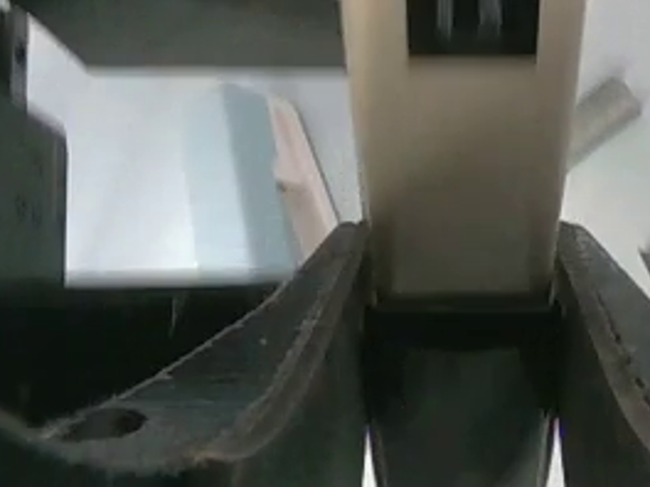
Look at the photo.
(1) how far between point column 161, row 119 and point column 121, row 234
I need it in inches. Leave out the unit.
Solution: 2.1
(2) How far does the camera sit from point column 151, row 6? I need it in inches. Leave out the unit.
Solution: 6.5
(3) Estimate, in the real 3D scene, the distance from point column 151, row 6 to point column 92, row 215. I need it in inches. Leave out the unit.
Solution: 12.3
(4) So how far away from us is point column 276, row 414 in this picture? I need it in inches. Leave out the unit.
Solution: 3.2
